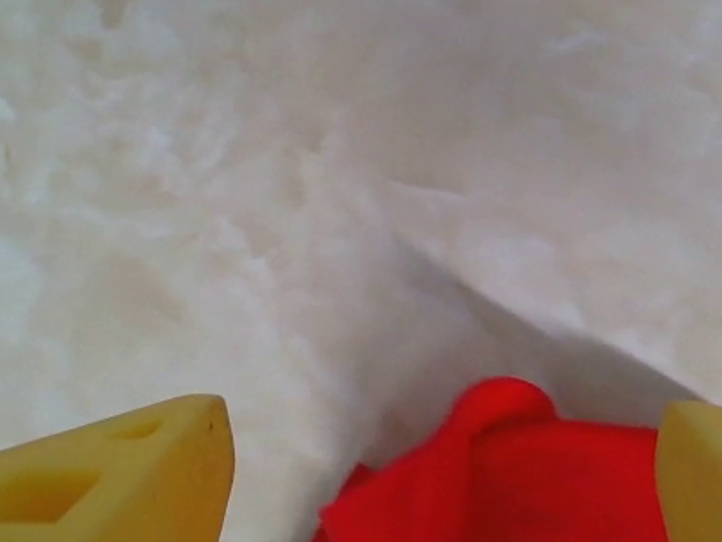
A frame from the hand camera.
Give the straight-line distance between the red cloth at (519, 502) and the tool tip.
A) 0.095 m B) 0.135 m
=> A
